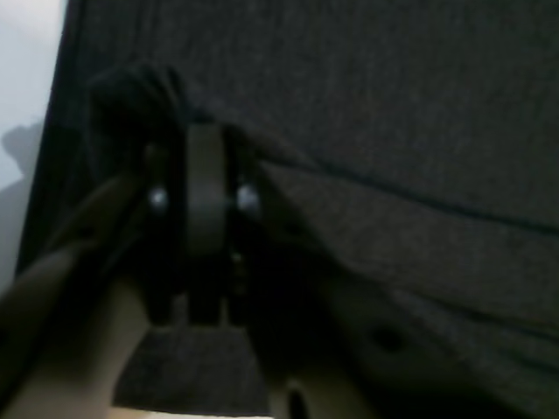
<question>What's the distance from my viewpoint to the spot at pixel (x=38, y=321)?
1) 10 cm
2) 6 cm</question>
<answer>2)</answer>
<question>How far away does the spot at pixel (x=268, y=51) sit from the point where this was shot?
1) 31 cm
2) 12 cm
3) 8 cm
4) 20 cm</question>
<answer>4)</answer>
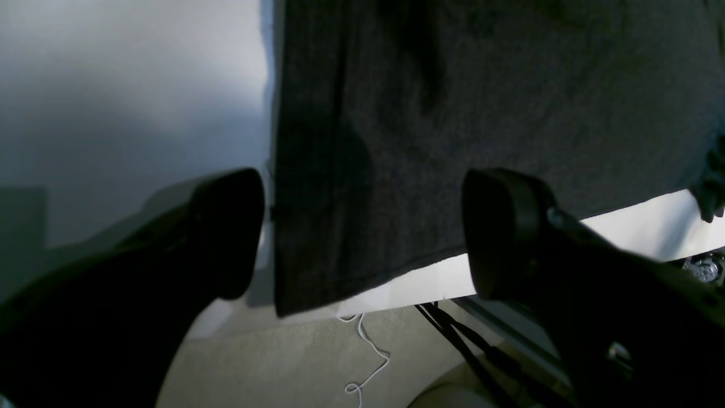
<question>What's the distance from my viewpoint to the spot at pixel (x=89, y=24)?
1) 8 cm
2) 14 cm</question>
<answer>1)</answer>
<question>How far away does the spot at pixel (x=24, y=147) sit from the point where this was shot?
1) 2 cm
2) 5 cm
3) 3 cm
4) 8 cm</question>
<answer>4)</answer>
